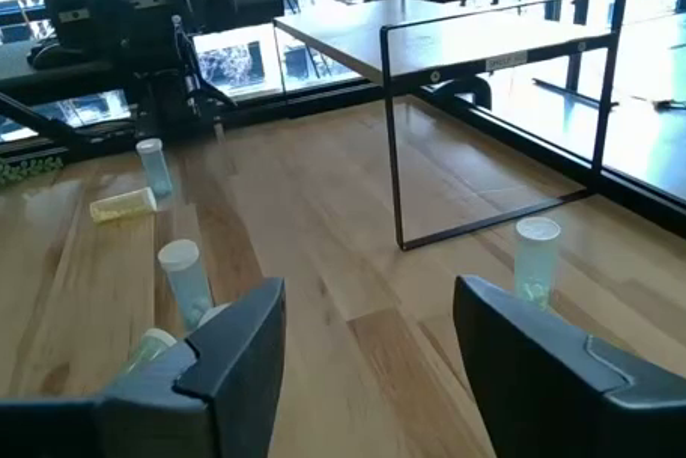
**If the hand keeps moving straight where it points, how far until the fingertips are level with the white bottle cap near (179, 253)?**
20.5 centimetres

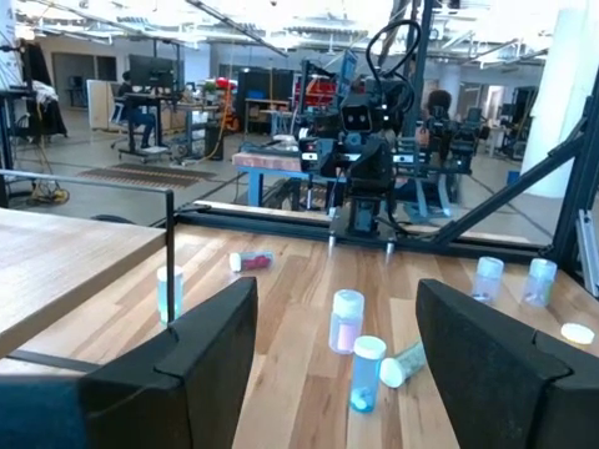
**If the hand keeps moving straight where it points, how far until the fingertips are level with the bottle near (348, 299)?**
27.3 centimetres

